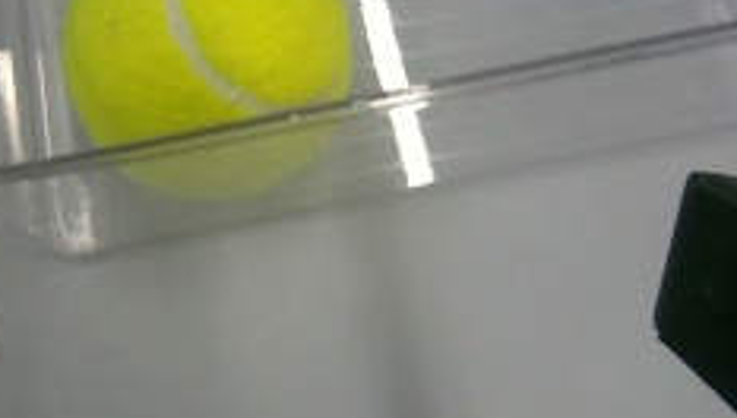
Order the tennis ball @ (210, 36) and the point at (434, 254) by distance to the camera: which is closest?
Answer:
the tennis ball @ (210, 36)
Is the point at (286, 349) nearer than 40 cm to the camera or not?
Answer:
yes
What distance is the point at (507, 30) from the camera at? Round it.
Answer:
22 cm
